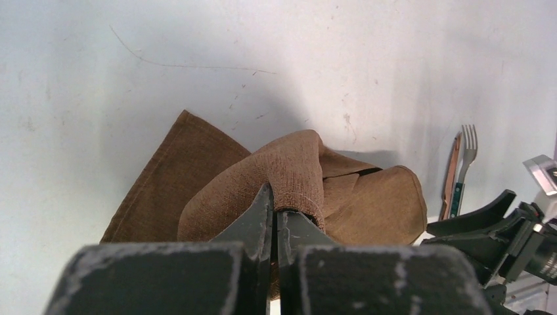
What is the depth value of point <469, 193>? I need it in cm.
51.0cm.

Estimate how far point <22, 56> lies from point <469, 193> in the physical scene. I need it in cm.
63.7cm.

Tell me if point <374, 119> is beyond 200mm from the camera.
Yes.

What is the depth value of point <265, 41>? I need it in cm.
31.3cm.

